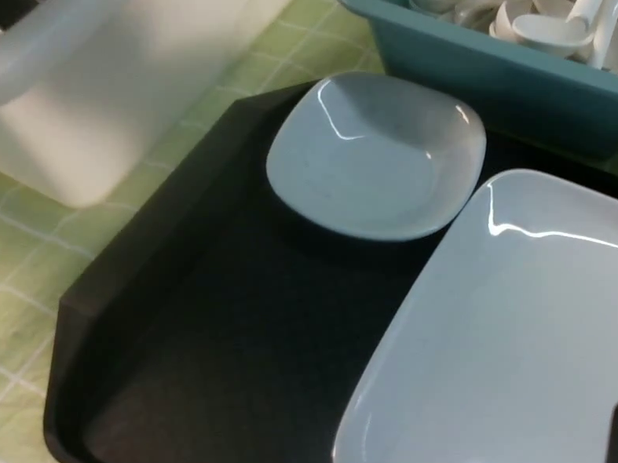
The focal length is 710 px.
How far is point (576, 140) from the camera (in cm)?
46.0
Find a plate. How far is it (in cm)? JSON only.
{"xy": [589, 325], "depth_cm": 40.3}
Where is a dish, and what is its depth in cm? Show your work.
Pixel: (374, 157)
Opposite edges: (281, 126), (472, 190)
Span in the image = √((472 - 281)² + (190 - 126)²) = 201 px
True span ≈ 13.0 cm
Distance = focal length · true span / span in the image = 710 · 13.0 / 201 = 45.9 cm
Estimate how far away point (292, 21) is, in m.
0.546
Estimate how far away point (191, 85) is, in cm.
48.4
